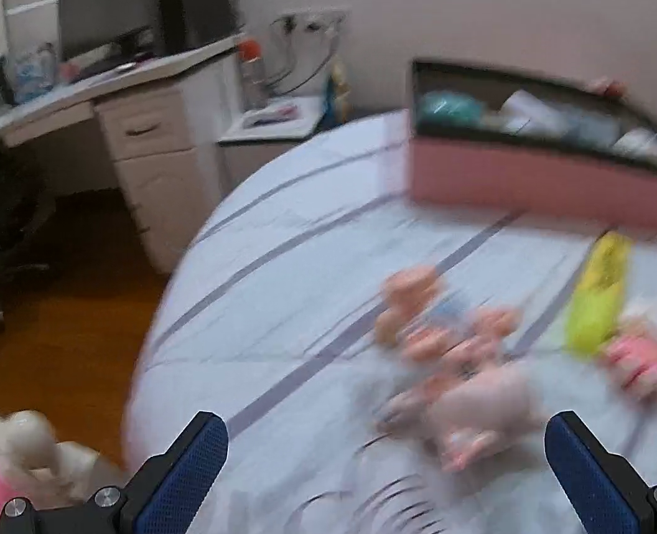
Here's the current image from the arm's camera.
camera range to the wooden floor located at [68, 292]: 1339 millimetres
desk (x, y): [100, 93]
